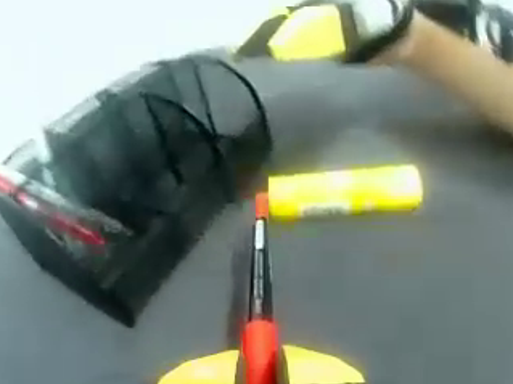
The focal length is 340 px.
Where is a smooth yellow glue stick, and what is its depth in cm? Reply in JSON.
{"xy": [369, 190], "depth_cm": 23.3}
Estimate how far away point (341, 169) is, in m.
0.292
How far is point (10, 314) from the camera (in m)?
0.232
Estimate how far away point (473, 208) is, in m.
0.224
